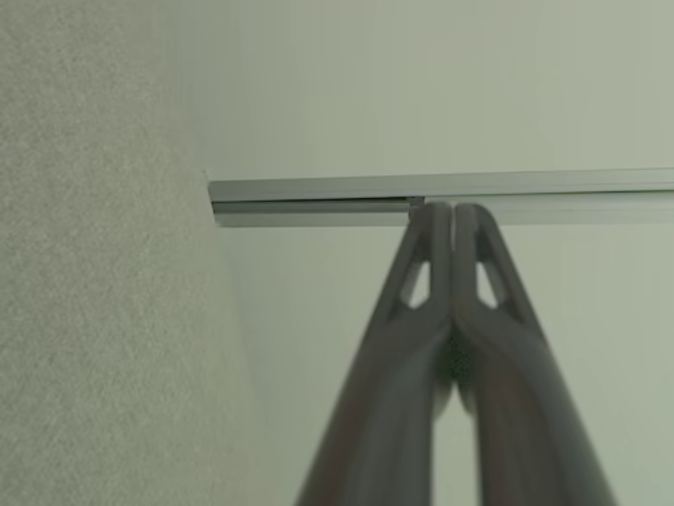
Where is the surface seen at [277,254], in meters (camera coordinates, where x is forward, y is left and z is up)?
(0.819, 0.067, 0.001)

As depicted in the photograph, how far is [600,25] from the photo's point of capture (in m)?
0.609

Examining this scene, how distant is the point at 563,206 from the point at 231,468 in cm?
45.9

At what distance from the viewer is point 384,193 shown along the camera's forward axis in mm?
752

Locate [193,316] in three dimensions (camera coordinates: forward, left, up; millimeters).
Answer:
(400, 79, -34)

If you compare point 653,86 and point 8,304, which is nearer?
point 8,304

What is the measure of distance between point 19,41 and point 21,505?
0.163 meters

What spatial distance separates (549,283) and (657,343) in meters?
0.170

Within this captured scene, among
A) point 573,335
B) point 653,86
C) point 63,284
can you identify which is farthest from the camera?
point 573,335

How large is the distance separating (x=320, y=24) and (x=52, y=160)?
17.59 inches

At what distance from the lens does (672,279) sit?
2.441 ft

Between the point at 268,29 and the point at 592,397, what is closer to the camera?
the point at 268,29

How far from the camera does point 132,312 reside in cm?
32.9

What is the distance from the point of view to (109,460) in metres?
0.312

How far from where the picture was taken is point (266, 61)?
69.4 centimetres

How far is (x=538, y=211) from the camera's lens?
0.730 meters

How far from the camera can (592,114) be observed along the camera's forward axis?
2.160ft

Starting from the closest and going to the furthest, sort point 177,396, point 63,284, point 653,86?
point 63,284 → point 177,396 → point 653,86

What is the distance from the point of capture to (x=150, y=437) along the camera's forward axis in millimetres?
346

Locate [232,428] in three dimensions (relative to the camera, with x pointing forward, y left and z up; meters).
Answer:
(0.460, 0.064, -0.112)

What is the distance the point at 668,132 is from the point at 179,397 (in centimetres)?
55.6

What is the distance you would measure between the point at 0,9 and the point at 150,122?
0.364ft

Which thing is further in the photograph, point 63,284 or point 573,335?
point 573,335
